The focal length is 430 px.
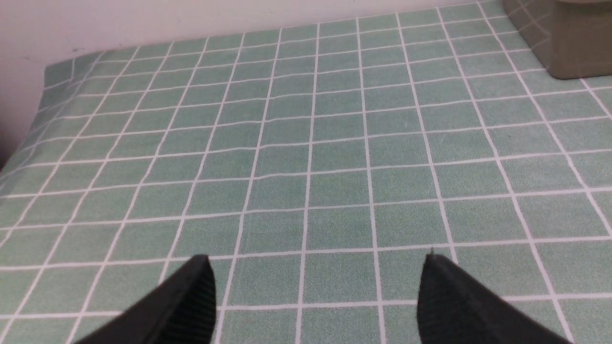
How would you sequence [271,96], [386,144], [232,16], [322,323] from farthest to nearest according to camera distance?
1. [232,16]
2. [271,96]
3. [386,144]
4. [322,323]

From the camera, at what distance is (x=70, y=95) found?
50.7 cm

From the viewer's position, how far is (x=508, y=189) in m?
0.308

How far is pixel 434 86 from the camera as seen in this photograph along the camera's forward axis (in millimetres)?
413

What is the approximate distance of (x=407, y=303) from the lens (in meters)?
0.257

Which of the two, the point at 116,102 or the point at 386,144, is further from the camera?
the point at 116,102

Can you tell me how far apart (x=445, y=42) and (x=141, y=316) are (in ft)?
1.506

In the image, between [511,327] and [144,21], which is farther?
[144,21]

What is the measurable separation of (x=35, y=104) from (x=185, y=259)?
524 mm

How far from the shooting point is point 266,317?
0.263m

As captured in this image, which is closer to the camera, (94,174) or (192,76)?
(94,174)

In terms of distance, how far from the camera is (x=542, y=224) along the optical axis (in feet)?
0.929

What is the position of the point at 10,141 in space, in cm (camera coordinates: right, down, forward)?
(-47.4, -5.8, 69.1)

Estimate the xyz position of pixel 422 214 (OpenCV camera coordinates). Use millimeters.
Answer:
(81, 26, 303)

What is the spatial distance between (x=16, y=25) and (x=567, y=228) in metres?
0.672

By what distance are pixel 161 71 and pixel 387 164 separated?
1.037 ft

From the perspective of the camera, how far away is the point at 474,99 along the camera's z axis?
38.9cm

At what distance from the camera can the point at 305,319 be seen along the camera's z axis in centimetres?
25.8

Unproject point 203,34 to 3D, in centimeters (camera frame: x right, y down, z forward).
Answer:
(-13.8, -19.0, 57.7)

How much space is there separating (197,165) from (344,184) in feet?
0.439

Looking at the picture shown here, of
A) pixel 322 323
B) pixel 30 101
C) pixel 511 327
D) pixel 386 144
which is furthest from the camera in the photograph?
pixel 30 101

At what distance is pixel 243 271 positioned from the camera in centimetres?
29.0

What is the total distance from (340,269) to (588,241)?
0.506ft
